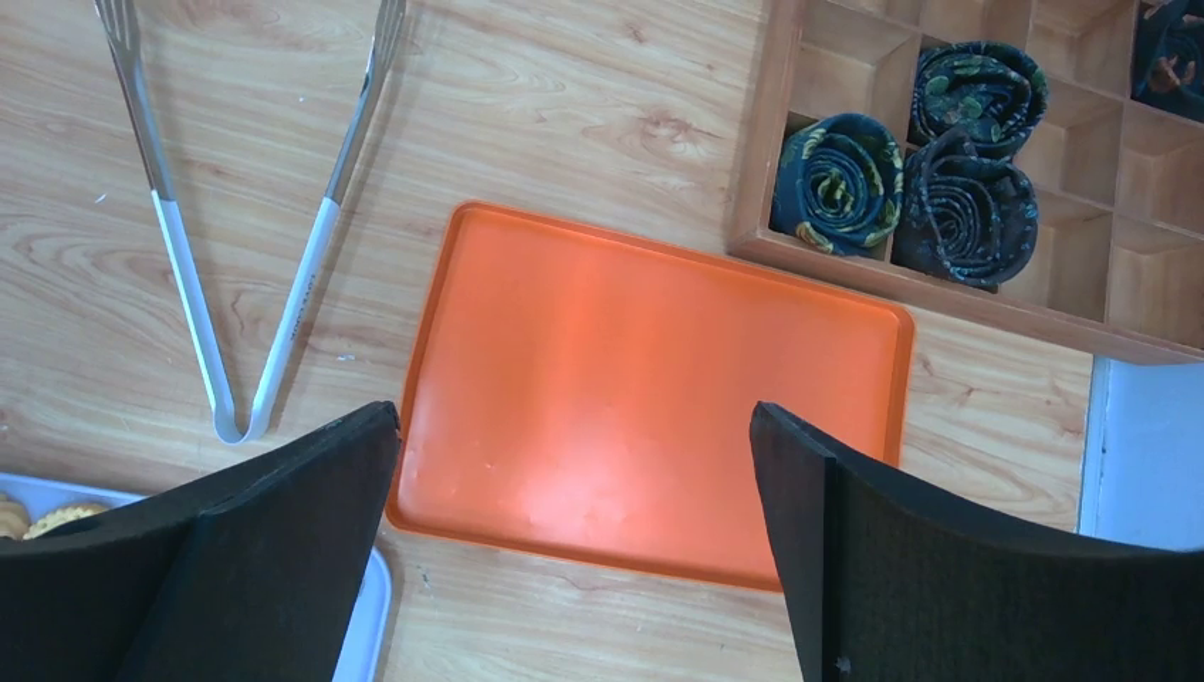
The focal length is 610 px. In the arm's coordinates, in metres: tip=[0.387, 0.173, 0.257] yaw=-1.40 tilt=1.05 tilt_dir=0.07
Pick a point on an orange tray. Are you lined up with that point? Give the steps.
Orange tray: pixel (608, 344)
Where the gripper would land if it went straight down: (521, 433)
Gap right in the picture ~ 0.053 m
Gap up in the picture ~ 0.057 m
Picture right, in the arm's axes = (cos(yaw), sin(yaw)) = (cos(-1.40), sin(-1.40)) = (0.170, -0.985)
Picture up, in the arm's axes = (-sin(yaw), cos(yaw)) = (0.985, 0.170)
Move = gap right * picture right + gap up * picture up = 0.053 * (0.170, -0.985) + 0.057 * (0.985, 0.170) = (0.065, -0.043) m
Goal = tip + move = (0.387, 0.173) + (0.065, -0.043) = (0.452, 0.130) m
Length of the move = sqrt(0.065**2 + (-0.043)**2) = 0.078 m
Lined up (within 0.02 m)? 0.078 >= 0.02, so no
